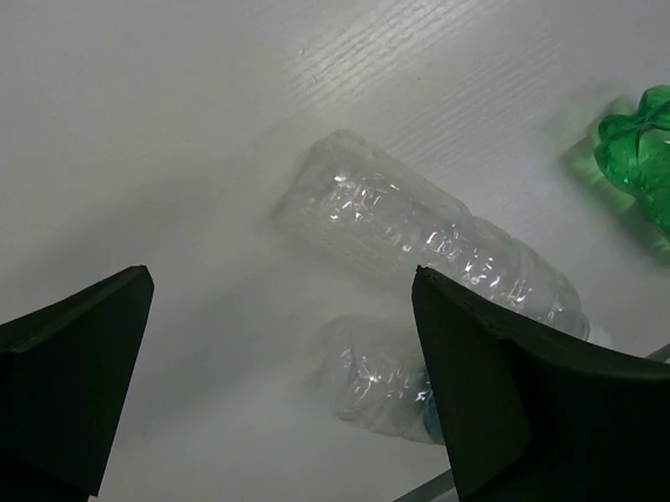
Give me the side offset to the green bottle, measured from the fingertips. right by 19.9 cm
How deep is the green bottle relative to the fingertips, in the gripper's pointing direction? 11.4 cm
